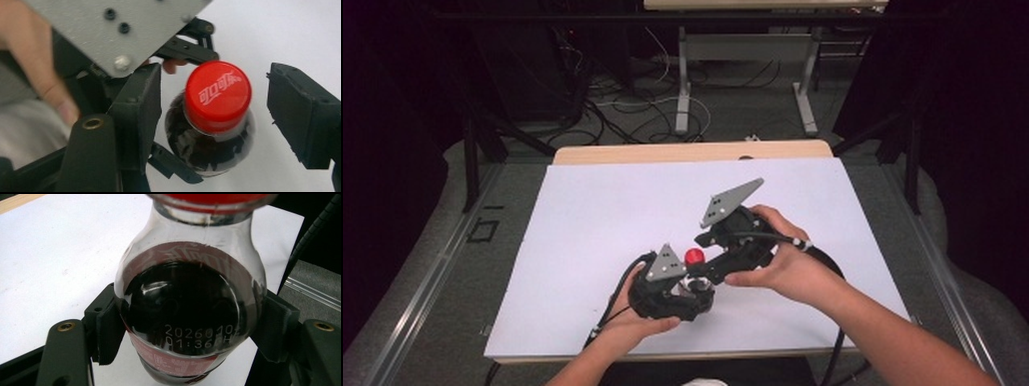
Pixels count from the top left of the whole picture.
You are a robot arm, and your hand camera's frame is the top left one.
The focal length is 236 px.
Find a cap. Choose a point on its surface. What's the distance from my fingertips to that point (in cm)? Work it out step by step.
Where the fingertips would meet: pixel (212, 80), depth: about 11.2 cm
Cap: pixel (216, 89), depth: about 8.9 cm
Ahead = object depth - fingertip depth = 8.9 - 11.2 = -2.3 cm
Right of the fingertips: about 0.0 cm
Down from the fingertips: about 0.2 cm
Distance = sqrt(ahead^2 + right^2 + down^2) = sqrt((-2.3)^2 + 0.0^2 + 0.2^2) = 2.3 cm
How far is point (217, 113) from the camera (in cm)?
8.6
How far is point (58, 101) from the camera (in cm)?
13.1
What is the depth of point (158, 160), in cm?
13.8
